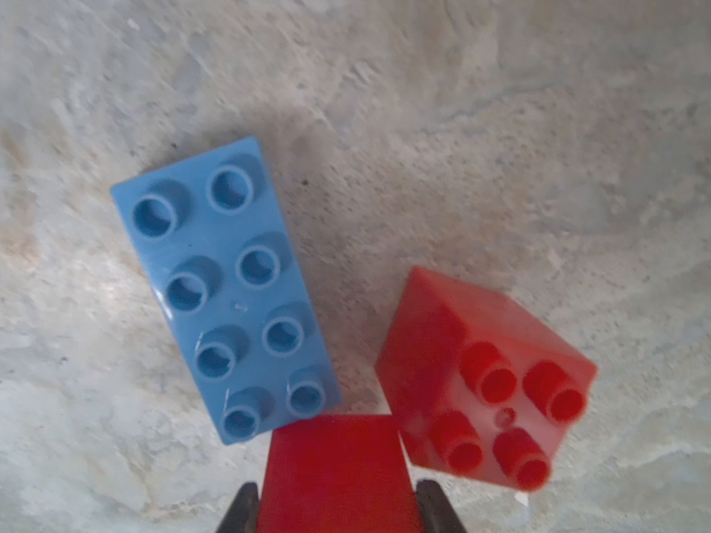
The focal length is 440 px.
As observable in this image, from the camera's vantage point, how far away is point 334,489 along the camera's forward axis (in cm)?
9.0

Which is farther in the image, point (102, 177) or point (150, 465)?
point (150, 465)

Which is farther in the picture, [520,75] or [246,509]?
[520,75]

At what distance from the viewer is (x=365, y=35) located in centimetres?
10.2

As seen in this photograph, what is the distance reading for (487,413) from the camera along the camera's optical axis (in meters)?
0.092

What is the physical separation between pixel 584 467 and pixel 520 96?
119 mm

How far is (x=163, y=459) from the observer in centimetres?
12.9

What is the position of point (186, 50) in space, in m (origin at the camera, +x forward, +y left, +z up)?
(0.097, 0.039, 0.046)

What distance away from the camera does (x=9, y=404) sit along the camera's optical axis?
116mm

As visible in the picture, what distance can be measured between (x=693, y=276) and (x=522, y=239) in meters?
0.059

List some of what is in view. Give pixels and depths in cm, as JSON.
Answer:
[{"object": "loose red brick", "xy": [481, 380], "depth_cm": 8.6}, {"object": "small red lego brick", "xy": [334, 466], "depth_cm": 9.6}, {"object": "light blue brick", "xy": [223, 286], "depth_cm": 9.3}]

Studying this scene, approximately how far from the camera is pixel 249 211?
90 mm

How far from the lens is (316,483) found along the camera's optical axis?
3.59 inches

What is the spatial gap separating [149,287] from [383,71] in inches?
3.09

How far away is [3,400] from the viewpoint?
11.5 centimetres

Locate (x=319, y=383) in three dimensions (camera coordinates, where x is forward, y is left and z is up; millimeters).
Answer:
(103, 9, -25)

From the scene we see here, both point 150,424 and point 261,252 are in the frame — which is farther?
point 150,424

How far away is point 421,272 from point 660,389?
0.318ft
